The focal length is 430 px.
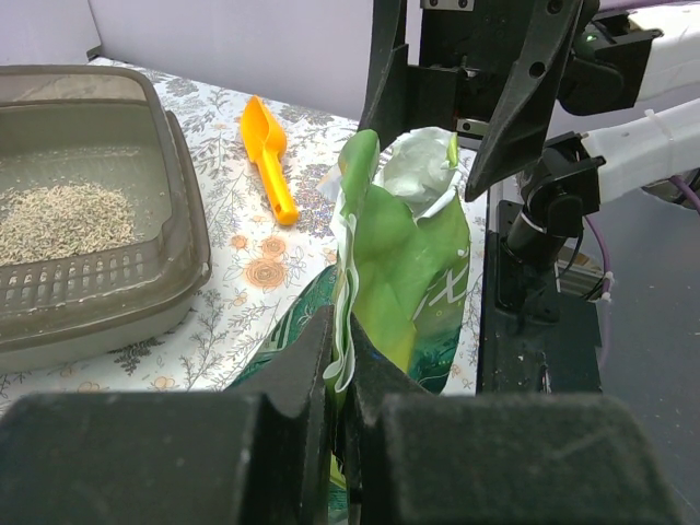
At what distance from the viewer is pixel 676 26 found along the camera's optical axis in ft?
1.06

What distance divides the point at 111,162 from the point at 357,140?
0.50 meters

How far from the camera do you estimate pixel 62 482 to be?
0.03 m

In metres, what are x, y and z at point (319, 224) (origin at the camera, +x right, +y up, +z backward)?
(-0.026, 0.051, -0.528)

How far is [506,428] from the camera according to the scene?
0.104 ft

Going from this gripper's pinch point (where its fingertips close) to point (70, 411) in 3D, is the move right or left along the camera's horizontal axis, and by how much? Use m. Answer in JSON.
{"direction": "left", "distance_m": 0.020}

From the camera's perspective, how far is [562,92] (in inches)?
13.44

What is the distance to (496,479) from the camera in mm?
30

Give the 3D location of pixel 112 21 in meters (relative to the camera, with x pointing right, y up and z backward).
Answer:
(-0.412, 0.440, -0.760)

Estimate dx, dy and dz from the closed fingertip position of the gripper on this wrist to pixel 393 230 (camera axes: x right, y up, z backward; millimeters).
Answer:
(24, 34, -41)

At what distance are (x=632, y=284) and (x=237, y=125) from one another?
58.9cm

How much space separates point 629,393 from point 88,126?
0.69 meters

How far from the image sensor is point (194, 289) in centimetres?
36.1

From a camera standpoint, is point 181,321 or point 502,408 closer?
point 502,408

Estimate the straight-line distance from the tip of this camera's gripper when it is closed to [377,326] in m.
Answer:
0.03

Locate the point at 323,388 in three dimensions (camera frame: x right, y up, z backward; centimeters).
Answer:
(-0.4, -2.5, -8.9)

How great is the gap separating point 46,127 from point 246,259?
0.32m

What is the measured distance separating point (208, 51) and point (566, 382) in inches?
29.51

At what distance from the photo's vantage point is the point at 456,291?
24.0 cm

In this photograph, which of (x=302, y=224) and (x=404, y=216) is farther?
(x=302, y=224)

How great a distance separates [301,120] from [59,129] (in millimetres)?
337

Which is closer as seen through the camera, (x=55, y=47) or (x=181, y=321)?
(x=181, y=321)

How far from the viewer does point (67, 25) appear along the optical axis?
2.365 ft

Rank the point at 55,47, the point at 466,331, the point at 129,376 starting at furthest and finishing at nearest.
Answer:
the point at 55,47, the point at 466,331, the point at 129,376

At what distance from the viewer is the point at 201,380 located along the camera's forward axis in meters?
0.37

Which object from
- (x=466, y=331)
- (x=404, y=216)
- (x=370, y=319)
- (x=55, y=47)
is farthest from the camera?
(x=55, y=47)

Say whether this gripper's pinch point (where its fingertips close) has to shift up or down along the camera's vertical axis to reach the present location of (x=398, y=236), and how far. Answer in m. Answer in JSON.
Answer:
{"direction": "up", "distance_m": 0.031}
